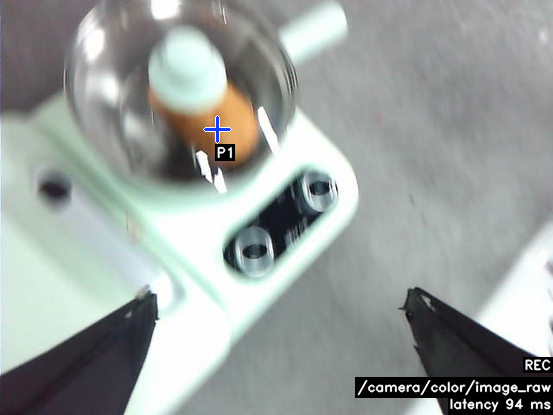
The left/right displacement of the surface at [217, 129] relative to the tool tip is 4.8 cm left.
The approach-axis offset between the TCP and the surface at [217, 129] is 17.9 cm.
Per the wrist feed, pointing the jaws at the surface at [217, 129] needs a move up.
